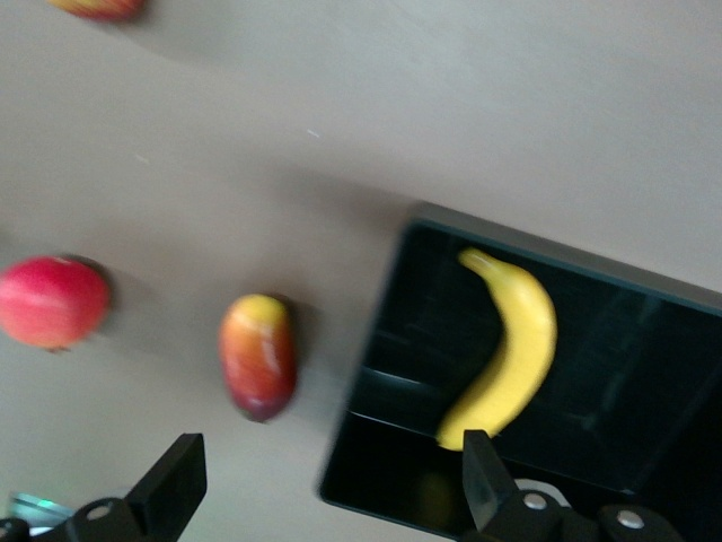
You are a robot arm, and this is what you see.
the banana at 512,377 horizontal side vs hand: Right.
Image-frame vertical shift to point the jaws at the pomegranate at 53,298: Up.
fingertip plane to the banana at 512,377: 7 inches.
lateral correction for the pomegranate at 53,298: Left.
